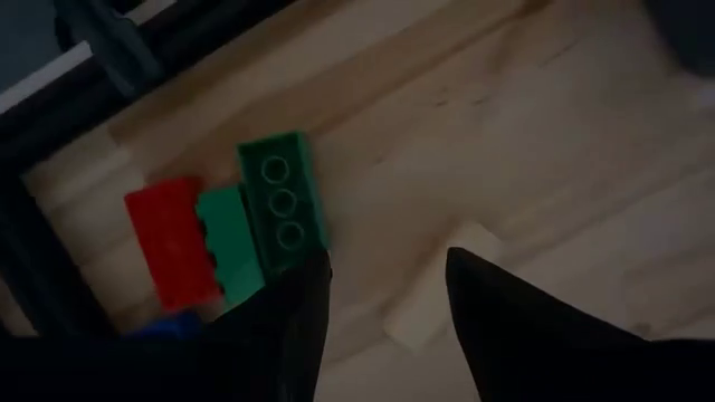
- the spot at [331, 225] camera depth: 194 mm.
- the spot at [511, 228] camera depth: 190 mm.
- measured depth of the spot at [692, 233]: 186 mm.
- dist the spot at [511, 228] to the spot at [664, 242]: 80 mm.
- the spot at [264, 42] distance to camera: 189 mm.
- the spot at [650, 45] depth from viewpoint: 181 mm.
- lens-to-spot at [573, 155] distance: 186 mm.
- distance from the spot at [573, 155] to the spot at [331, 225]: 131 mm.
